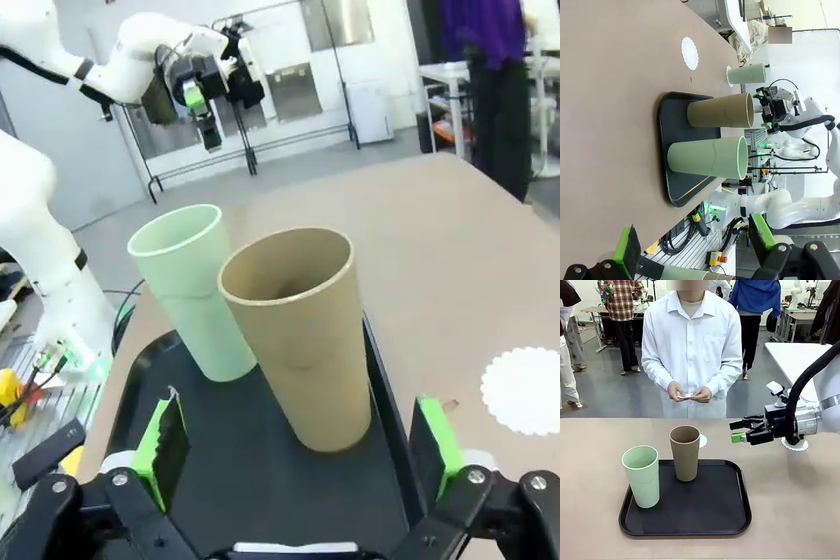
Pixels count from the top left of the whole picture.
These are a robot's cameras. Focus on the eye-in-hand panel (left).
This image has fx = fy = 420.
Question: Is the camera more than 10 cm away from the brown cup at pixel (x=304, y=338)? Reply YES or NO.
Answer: YES

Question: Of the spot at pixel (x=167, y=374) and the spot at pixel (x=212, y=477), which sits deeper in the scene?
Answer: The spot at pixel (x=167, y=374) is more distant.

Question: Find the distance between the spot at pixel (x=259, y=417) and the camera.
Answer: It's about 36.1 cm away.

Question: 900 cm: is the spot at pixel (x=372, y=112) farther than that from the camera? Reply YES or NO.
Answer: NO

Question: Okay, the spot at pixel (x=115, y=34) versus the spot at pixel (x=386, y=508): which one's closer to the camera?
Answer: That would be the spot at pixel (x=386, y=508).

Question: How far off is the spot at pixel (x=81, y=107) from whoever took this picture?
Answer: It's about 339.1 cm away.

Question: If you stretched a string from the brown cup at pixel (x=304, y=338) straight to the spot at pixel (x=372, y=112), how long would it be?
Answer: 373.6 cm

